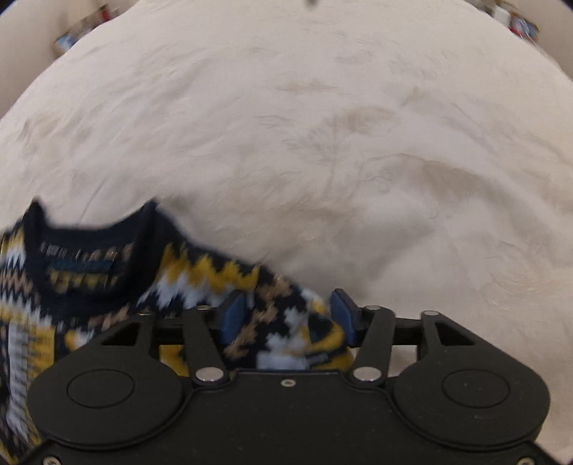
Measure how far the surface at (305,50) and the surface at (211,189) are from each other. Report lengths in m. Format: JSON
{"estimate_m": 0.228}
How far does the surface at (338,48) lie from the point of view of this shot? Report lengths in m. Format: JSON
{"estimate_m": 0.267}
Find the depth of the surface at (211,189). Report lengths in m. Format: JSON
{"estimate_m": 0.167}
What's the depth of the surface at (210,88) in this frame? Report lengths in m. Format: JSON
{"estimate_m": 0.234}
